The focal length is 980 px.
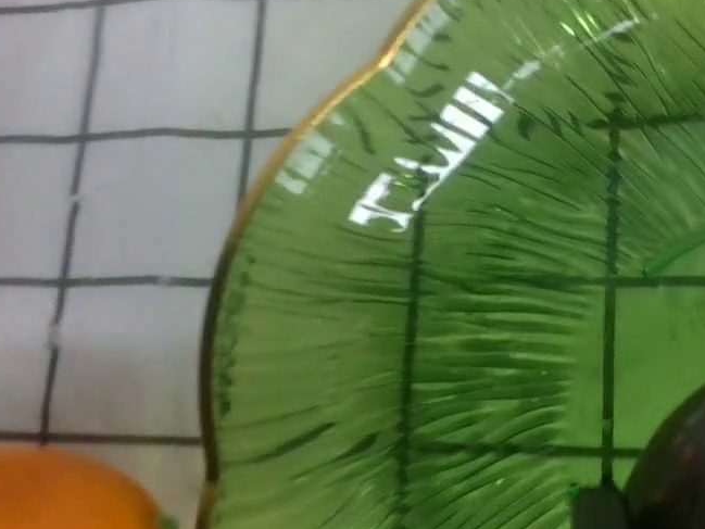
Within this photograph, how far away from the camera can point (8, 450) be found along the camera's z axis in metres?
0.23

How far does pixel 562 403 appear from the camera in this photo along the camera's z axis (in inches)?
9.04

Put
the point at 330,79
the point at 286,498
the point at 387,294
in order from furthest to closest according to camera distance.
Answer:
the point at 330,79 → the point at 387,294 → the point at 286,498

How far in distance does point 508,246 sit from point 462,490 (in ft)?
0.20

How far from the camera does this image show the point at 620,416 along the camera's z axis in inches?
8.83

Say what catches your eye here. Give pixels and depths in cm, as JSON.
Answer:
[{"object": "plate", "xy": [452, 350], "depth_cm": 23.9}]

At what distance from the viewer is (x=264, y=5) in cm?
29.6

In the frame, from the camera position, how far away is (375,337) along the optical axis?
234 millimetres

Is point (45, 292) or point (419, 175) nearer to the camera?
point (419, 175)

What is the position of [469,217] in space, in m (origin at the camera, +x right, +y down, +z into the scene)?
(0.029, -0.012, 0.242)

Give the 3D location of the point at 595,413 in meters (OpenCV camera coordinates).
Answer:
(0.057, 0.035, 0.227)

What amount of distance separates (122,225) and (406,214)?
0.09 meters

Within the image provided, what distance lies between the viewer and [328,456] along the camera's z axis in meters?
0.22

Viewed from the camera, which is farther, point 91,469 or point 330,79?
point 330,79

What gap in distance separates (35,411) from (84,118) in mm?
85

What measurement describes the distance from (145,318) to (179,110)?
61 millimetres

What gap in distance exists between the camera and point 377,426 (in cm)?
23.2

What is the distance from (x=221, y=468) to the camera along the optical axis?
0.698 feet
